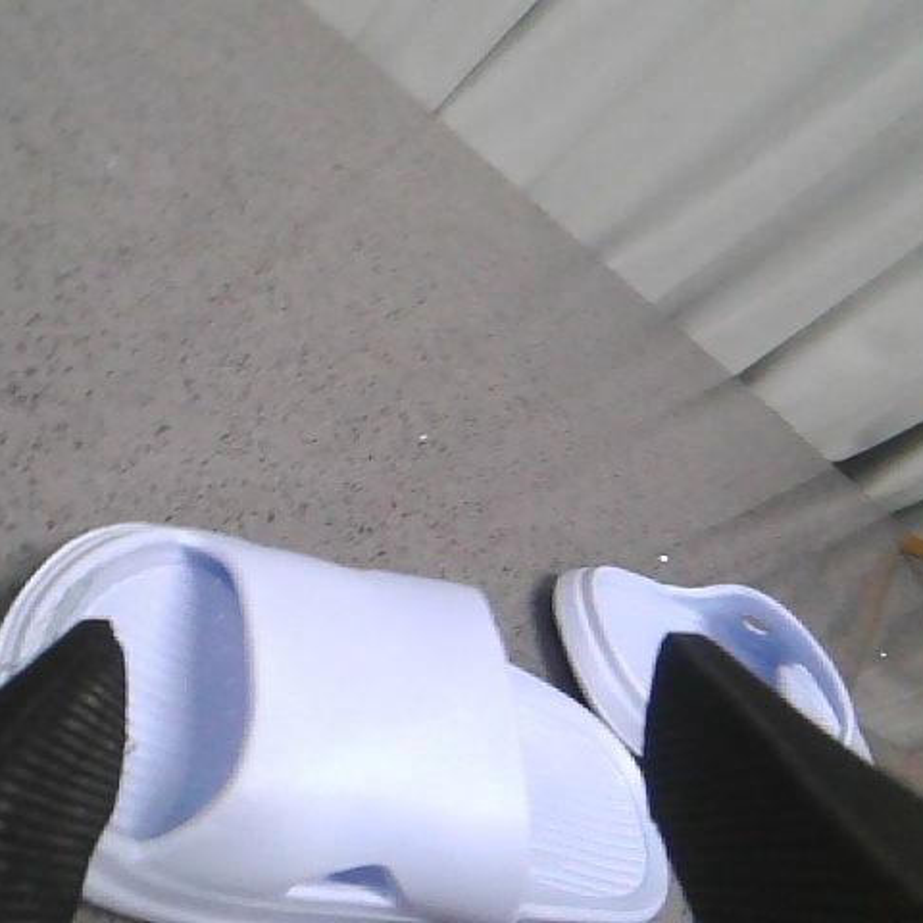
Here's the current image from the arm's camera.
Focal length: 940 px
> Please report the distance between the fingertips and the slipper near (343, 758). (Unit: cm) Say it as you would aloud.
Ten centimetres
